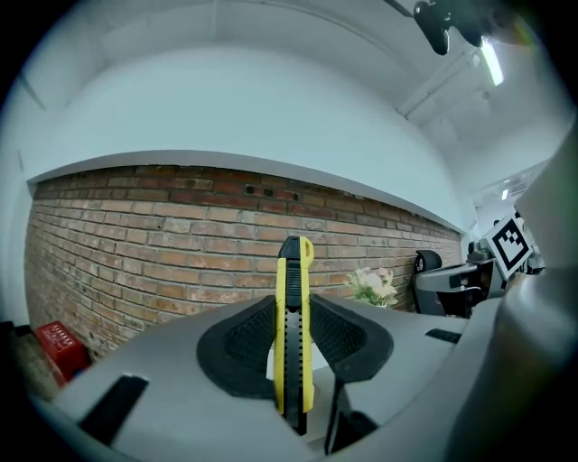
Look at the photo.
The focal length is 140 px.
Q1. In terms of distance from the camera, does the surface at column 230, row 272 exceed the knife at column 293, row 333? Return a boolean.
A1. true

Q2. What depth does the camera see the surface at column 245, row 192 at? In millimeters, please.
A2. Approximately 504 mm.

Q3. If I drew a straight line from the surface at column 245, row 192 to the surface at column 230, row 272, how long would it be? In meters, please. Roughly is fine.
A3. ~0.30 m

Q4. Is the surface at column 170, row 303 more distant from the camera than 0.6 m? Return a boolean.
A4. false

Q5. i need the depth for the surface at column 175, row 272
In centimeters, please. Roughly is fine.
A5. Roughly 38 cm from the viewpoint.

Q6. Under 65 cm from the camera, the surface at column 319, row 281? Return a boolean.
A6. true

